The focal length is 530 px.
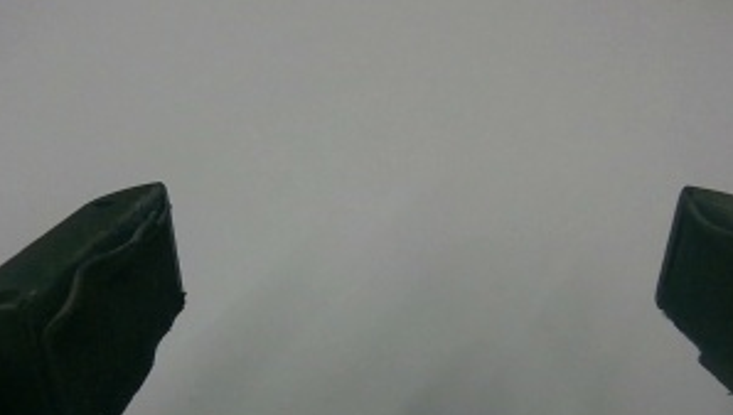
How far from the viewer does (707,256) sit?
7.8cm

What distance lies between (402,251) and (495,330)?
38 millimetres

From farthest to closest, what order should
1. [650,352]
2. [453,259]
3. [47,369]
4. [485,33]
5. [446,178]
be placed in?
[485,33] > [446,178] > [453,259] > [650,352] > [47,369]

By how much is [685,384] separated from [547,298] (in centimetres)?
3.8

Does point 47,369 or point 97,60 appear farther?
point 97,60

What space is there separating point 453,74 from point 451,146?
0.04 meters

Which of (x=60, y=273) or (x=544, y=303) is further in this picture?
(x=544, y=303)

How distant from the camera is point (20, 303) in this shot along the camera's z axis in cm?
5.9

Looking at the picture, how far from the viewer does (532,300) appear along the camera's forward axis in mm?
146

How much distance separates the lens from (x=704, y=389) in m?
0.12

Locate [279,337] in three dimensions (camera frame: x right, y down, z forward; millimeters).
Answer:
(-24, 37, 148)

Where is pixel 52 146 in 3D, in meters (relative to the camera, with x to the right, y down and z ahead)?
(-0.130, -0.025, 0.224)

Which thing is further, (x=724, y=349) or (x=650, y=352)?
(x=650, y=352)

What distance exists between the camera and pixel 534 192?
172 millimetres

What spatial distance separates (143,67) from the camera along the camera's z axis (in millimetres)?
259

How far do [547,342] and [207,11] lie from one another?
0.809ft

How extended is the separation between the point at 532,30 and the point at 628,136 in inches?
3.03

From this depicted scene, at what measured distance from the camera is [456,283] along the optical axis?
0.15 meters

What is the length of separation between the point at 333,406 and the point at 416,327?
0.03 metres

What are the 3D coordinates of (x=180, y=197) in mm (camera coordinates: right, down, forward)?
(-66, -3, 193)

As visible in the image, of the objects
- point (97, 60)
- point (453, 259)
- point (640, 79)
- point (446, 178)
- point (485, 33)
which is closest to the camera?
point (453, 259)

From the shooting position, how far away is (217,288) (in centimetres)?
16.2

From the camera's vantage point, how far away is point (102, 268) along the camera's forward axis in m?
0.07
